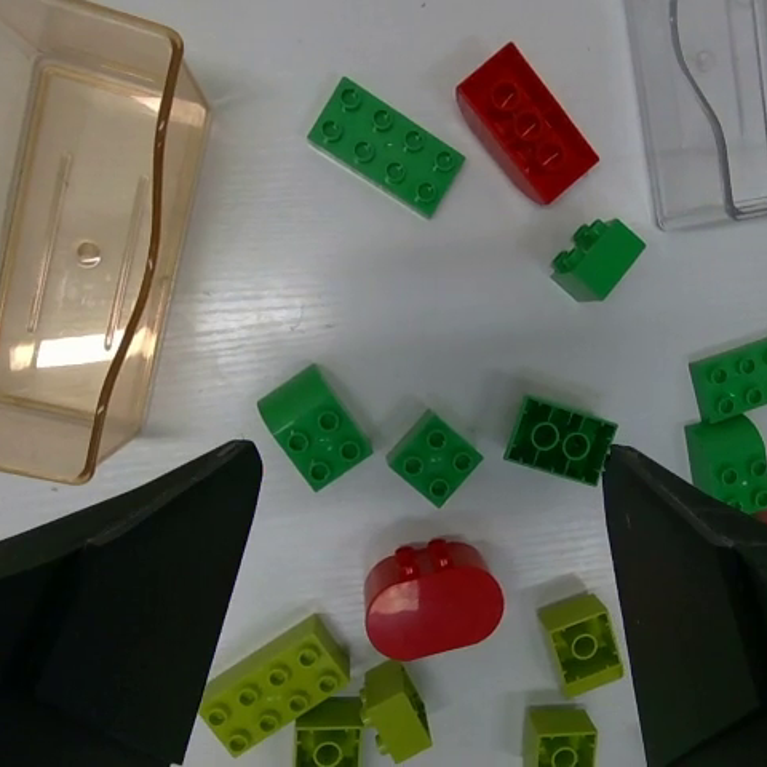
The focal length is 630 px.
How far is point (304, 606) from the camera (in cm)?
30.2
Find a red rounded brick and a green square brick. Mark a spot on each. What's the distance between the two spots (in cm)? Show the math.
Red rounded brick: at (433, 600), depth ≈ 27.9 cm
Green square brick: at (433, 457), depth ≈ 28.3 cm
Offset in the image plane ≈ 6.3 cm
Depth offset = 28.3 - 27.9 = 0.4 cm
Distance = √(offset in the image plane² + depth offset²) = √(6.3² + 0.4²) = 6.3 cm
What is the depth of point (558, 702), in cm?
33.0
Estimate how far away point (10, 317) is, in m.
0.267
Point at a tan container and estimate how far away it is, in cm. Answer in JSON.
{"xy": [64, 240], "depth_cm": 26.7}
